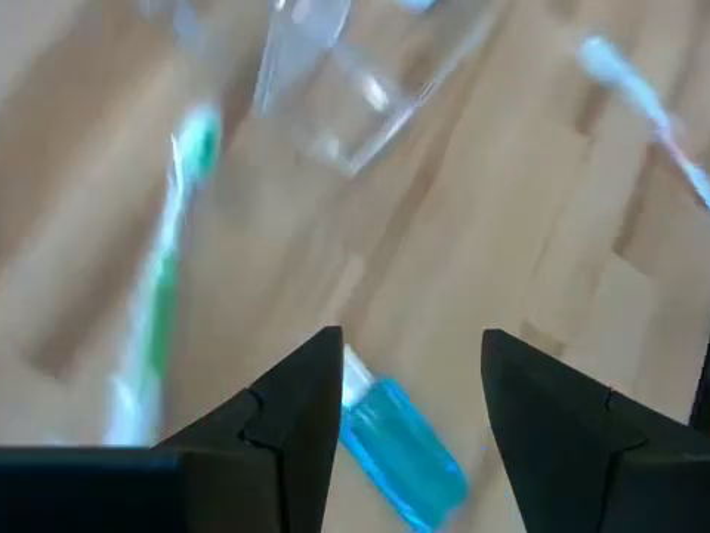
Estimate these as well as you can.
the teal tube at (400, 458) z distance from camera: 9.1 inches
the green-bristled toothbrush at (163, 282) camera range: 8.4 inches
viewer distance to pixel (80, 317): 7.9 inches
pixel (218, 154) depth estimate: 9.0 inches
